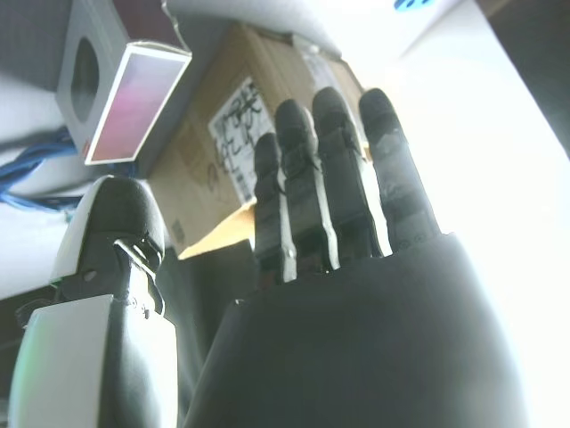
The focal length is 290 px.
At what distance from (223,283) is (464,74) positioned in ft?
2.35

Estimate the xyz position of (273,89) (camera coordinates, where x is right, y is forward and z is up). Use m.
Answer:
(-0.025, 0.236, 0.111)

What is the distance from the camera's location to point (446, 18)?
39.2cm

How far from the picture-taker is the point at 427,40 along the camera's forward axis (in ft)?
1.36

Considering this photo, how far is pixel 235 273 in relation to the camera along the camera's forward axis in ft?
2.72

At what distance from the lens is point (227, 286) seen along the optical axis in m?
0.82

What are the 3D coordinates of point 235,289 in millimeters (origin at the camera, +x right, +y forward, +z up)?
(-194, 820, -173)

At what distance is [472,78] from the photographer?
15.32 inches

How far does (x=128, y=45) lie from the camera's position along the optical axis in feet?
0.48

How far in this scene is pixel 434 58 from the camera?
413 millimetres

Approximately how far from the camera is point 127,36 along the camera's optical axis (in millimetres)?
148

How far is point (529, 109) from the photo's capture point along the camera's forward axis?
355 mm

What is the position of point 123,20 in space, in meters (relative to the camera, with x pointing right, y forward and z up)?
(-0.095, 0.150, 0.108)
